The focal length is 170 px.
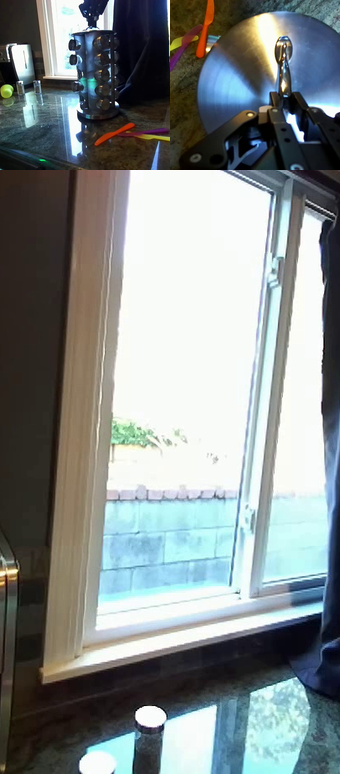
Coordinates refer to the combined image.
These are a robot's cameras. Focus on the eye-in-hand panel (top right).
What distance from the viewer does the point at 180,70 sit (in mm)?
515

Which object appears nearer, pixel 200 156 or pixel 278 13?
pixel 200 156

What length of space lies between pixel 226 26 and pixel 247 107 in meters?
0.36

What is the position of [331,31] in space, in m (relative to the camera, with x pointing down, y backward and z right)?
(-0.054, -0.177, 0.077)

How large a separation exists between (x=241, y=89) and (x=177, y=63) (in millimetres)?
398

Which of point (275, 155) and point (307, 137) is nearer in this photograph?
point (275, 155)

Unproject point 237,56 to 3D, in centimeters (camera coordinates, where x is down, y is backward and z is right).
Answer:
(-2.9, -17.6, -1.8)

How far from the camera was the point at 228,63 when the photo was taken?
17.8 centimetres

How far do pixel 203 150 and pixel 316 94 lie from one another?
0.14m

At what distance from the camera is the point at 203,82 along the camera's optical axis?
0.18 meters

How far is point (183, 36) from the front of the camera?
48.7cm

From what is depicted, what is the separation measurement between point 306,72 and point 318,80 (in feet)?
0.05

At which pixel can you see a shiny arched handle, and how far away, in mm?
(284, 77), 166 mm

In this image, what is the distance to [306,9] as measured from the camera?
1.578 ft

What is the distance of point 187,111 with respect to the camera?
1.806ft

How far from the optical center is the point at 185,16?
477mm

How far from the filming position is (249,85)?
0.18m
